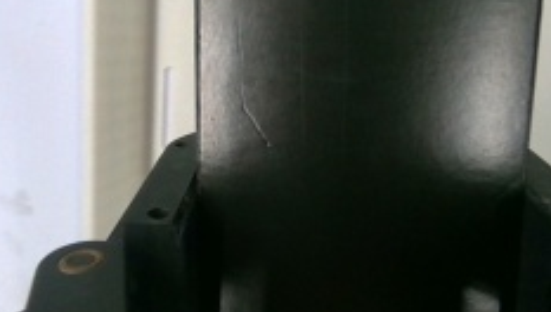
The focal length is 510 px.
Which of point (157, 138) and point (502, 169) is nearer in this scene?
point (502, 169)

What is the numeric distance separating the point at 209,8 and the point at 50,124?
0.604 ft

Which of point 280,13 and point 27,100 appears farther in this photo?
point 27,100

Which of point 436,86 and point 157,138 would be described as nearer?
point 436,86

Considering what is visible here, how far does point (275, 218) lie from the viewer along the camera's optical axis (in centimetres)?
8.1

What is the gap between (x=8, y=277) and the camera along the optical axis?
26.0 cm

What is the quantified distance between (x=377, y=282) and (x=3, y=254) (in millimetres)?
234

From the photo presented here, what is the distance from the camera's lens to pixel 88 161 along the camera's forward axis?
197 millimetres

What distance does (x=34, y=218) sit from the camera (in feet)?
0.81

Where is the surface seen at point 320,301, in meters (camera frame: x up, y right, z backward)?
(-0.023, 0.007, -0.083)

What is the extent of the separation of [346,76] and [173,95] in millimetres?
152

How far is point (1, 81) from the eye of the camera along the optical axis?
0.24 metres

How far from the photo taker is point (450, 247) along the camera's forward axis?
0.262 feet

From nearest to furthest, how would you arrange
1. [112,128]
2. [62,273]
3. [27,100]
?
[62,273]
[112,128]
[27,100]

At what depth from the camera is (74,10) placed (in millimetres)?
219

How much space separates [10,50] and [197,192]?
0.19 metres

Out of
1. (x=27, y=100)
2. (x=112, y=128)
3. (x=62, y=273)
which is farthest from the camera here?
(x=27, y=100)

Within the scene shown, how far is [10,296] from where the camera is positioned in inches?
10.34

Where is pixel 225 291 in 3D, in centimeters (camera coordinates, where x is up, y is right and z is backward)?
(-2.2, -0.8, -8.4)

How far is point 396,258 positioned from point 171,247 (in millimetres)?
35

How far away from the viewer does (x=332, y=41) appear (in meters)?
0.07

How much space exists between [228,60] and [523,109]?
0.04 meters

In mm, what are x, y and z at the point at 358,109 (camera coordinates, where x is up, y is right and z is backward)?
(7, 12, -77)
